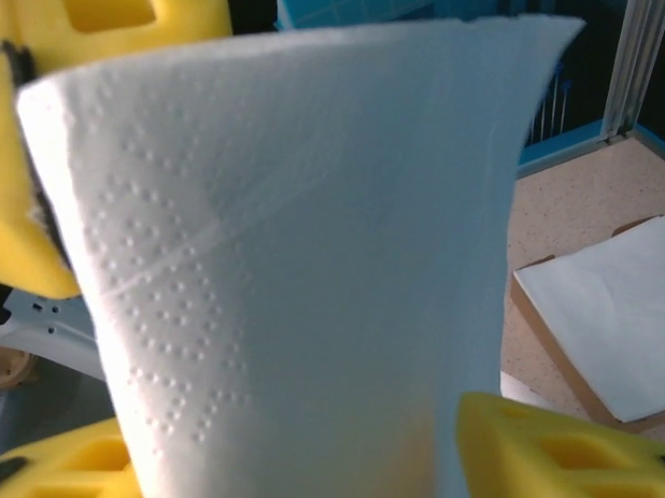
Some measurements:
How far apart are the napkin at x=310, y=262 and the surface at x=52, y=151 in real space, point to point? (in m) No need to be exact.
Around 0.03 m.
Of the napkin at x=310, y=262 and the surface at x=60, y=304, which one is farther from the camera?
My answer is the surface at x=60, y=304.
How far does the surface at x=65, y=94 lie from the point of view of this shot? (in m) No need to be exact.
I'd say 0.04 m.
